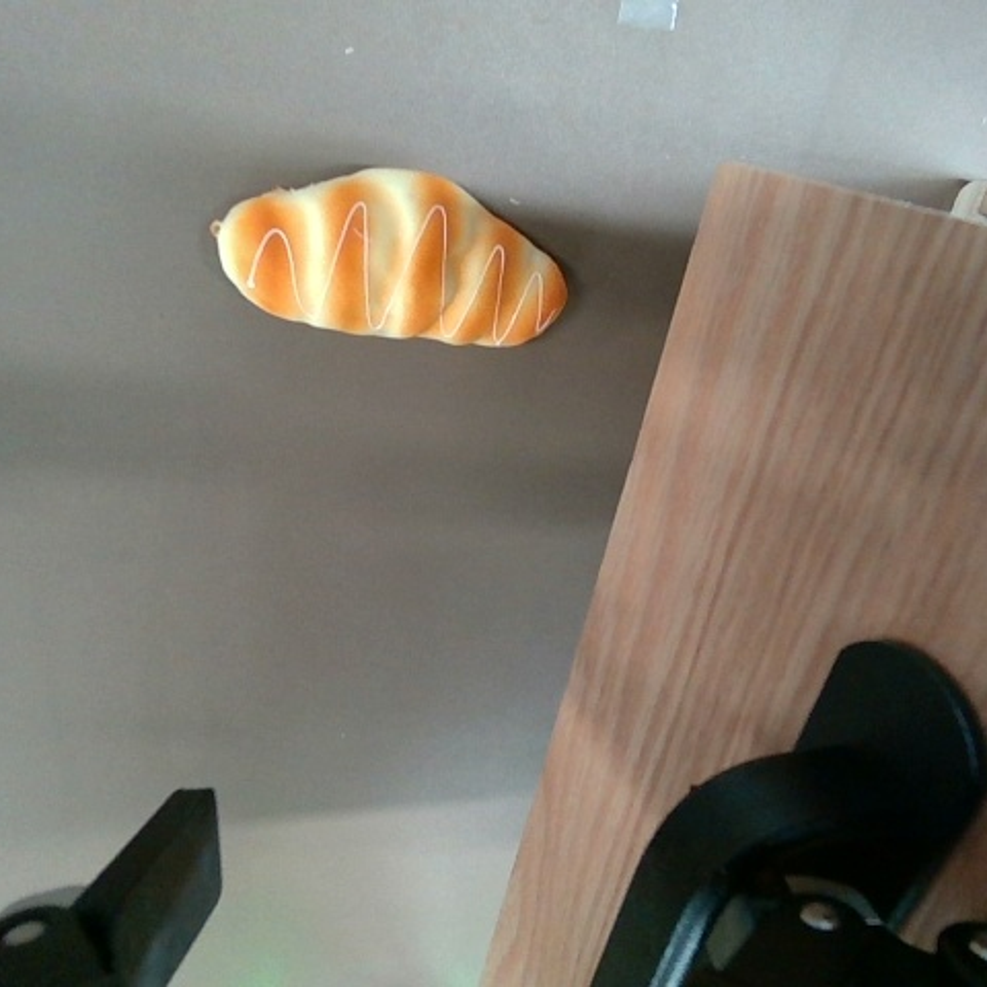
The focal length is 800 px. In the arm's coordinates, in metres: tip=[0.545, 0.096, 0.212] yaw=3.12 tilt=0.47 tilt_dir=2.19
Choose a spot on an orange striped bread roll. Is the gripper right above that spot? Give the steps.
Orange striped bread roll: at (381, 251)
Where the gripper would land: (328, 386)
Gap right in the image ≈ 0.023 m
Gap up in the image ≈ 0.062 m
Image right, in the arm's axes = (cos(yaw), sin(yaw)) = (cos(3.12), sin(3.12)) = (-1.000, 0.022)
Image up, in the arm's axes = (-sin(yaw), cos(yaw)) = (-0.022, -1.000)
Move = gap right * image right + gap up * image up = 0.023 * (-1.000, 0.022) + 0.062 * (-0.022, -1.000) = (-0.024, -0.061) m
Target = tip + move = (0.545, 0.096) + (-0.024, -0.061) = (0.521, 0.035) m
Length of the move = sqrt((-0.024)^2 + (-0.061)^2) = 0.066 m
Lined up (within 0.02 m)? 0.066 >= 0.02, so no
